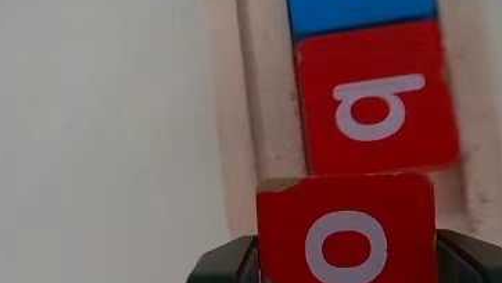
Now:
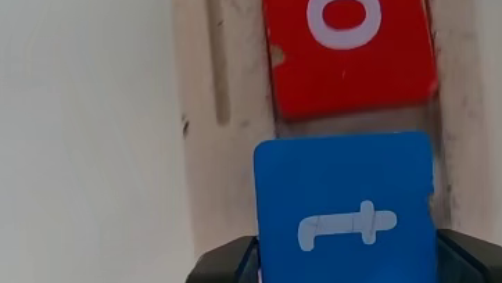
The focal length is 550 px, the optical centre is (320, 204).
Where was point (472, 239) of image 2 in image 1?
on the gripper
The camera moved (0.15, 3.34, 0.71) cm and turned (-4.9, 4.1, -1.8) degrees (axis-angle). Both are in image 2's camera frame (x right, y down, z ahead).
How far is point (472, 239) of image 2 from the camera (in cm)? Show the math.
In image 1: it moves with the camera, so can't triangulate
Estimated depth ≈ 9.3 cm
